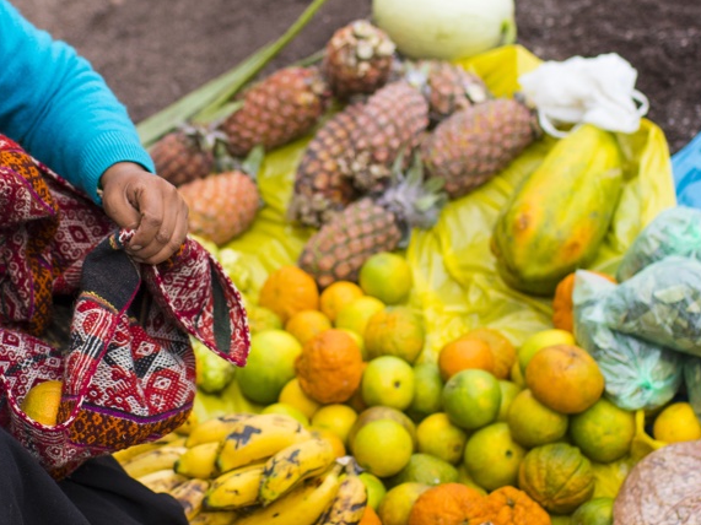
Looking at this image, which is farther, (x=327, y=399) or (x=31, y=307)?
(x=327, y=399)

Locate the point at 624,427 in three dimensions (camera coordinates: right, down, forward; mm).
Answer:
(690, 419, 3149)

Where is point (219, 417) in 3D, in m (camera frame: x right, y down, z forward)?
(-0.33, 0.39, 3.08)

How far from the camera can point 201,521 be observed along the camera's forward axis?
9.69 ft

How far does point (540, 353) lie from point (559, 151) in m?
0.78

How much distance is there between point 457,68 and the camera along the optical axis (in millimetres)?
4176

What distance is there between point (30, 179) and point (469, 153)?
1.68 meters

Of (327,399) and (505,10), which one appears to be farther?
(505,10)

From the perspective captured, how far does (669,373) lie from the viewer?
324 centimetres

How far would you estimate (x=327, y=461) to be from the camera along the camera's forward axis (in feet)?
9.66

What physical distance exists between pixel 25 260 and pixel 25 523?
57 centimetres

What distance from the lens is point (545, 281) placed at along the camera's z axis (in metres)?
3.64

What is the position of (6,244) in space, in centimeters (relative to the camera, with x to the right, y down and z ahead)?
(-72, -4, 254)

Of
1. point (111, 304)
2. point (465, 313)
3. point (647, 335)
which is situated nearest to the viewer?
point (111, 304)

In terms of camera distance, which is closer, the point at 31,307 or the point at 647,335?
the point at 31,307

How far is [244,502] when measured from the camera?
2.87m

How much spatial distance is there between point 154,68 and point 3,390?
9.50 feet

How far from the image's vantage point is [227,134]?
4192 mm

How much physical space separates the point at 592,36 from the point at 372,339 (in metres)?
1.72

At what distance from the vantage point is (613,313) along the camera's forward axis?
10.6ft

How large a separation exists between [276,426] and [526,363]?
707 mm

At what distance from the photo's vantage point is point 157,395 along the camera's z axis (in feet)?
8.13

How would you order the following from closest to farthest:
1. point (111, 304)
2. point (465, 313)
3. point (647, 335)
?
point (111, 304) < point (647, 335) < point (465, 313)
